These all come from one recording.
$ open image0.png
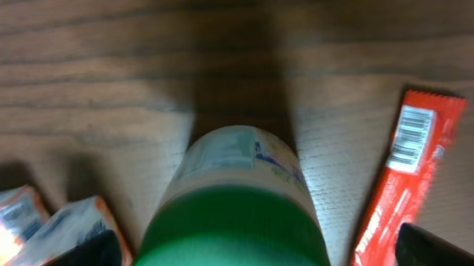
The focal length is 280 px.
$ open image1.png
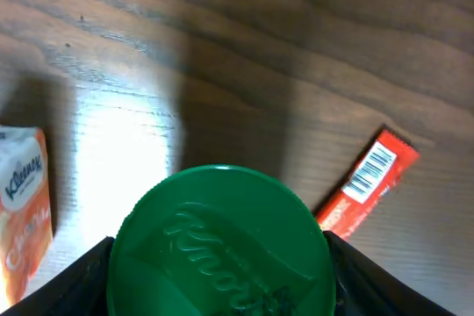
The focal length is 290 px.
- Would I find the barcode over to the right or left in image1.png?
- Right
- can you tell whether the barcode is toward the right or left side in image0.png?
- Right
